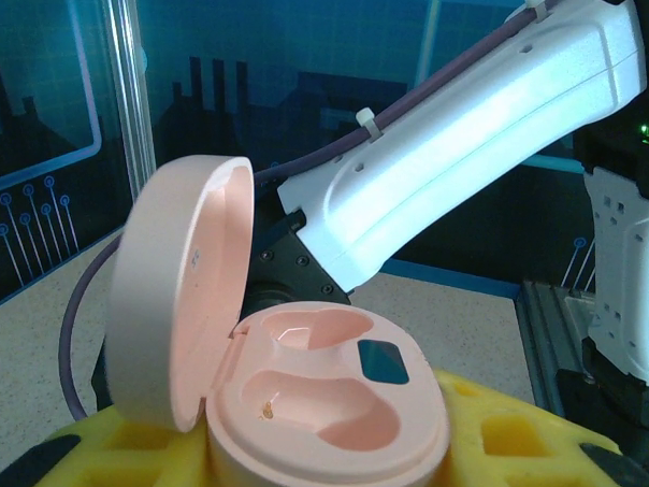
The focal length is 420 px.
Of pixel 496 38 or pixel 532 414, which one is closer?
pixel 532 414

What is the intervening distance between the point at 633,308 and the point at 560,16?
0.23 m

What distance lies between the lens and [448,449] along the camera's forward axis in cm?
6.0

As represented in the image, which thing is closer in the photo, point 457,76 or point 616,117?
point 457,76

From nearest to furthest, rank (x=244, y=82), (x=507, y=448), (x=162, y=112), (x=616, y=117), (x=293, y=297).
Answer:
(x=507, y=448) → (x=293, y=297) → (x=616, y=117) → (x=244, y=82) → (x=162, y=112)

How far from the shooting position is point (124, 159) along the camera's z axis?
779 millimetres

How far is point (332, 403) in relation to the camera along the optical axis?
68 mm

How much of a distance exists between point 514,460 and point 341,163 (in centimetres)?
16.1

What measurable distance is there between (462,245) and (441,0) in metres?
0.37

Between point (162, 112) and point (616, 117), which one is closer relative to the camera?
point (616, 117)

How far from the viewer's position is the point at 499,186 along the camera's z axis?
65.2 centimetres

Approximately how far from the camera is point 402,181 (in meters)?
0.19

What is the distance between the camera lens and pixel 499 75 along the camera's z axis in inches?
7.39

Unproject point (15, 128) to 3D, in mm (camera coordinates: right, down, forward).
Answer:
(-426, -158, 566)

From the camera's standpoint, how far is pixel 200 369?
67 mm

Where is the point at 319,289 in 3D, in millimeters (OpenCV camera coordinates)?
(-2, 23, 207)

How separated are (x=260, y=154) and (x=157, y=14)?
0.908ft

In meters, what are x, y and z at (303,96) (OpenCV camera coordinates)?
(-0.034, -0.238, 0.675)

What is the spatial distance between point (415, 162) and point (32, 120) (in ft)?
2.04

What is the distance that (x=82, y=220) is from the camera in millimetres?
711

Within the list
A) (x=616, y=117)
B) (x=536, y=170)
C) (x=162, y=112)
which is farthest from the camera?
(x=162, y=112)

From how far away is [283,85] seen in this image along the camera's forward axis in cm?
67.5

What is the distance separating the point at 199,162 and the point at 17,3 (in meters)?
0.68
